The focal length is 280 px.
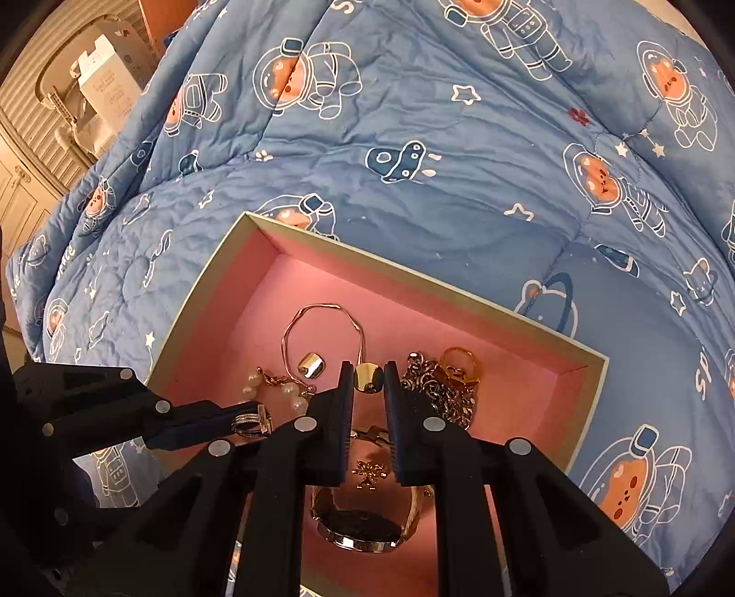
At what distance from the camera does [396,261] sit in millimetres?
171

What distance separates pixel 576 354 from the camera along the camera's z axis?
0.093 meters

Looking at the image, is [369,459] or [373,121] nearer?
[369,459]

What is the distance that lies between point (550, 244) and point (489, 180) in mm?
69

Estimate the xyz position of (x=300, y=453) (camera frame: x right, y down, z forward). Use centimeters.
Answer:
(-1.8, 4.4, 6.9)

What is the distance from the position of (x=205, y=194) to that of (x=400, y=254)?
20.9 centimetres

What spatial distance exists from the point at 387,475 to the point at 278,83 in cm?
31.9

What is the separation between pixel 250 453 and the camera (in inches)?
2.72

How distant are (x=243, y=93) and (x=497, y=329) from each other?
0.295 metres

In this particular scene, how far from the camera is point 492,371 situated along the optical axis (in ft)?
0.441

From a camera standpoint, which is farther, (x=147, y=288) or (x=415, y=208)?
(x=147, y=288)

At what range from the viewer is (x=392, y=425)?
0.082 meters

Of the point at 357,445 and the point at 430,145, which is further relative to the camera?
the point at 430,145

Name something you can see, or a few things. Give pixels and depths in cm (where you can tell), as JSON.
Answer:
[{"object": "watch", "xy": [363, 524], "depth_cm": 9.6}, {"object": "stone", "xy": [460, 361], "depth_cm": 13.9}, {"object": "thin gold bangle", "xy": [322, 331]}, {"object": "little gold ring", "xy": [369, 378]}, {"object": "silver chain", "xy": [437, 391]}]

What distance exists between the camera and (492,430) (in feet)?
0.404

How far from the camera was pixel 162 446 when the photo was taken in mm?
83

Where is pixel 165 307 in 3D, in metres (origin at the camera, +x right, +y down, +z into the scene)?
(-0.167, 0.009, 0.192)

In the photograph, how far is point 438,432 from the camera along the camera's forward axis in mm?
74
